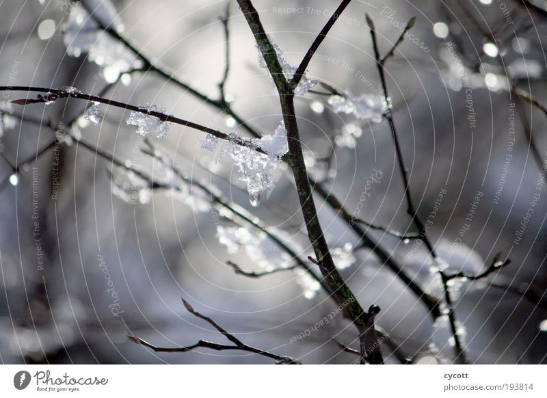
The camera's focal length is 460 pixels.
Along whichever side is longest, how long is the ice crystal near (257, 161)?
A) 1 cm B) 3 cm C) 2 cm
Answer: B
Could you tell me the width of the ice crystal near (257, 161)?
A) 4 cm B) 2 cm
Answer: B
Tell me how far into the scene the thin twig near (409, 200) sits, measured from the camera.
A) 18 cm B) 26 cm
Answer: A
